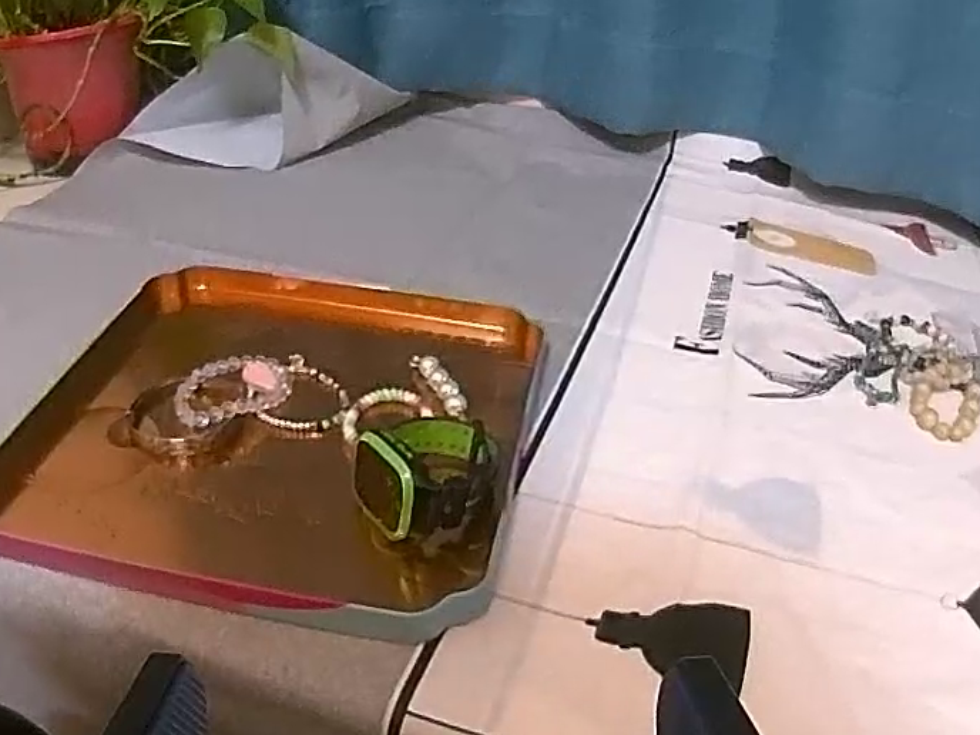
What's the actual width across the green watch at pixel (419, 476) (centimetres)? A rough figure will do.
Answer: 6 cm.
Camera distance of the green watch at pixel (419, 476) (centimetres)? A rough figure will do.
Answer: 36 cm.
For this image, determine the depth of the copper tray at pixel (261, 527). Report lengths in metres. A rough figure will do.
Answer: 0.39 m.
